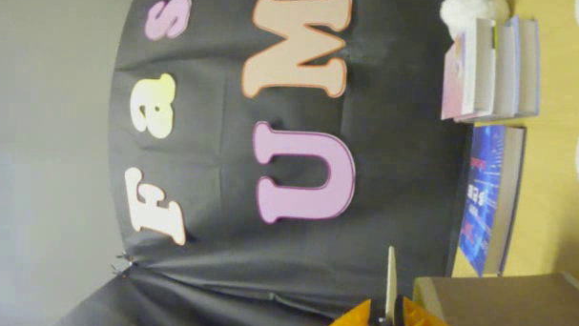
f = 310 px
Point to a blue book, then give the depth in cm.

[491, 200], 38.2 centimetres

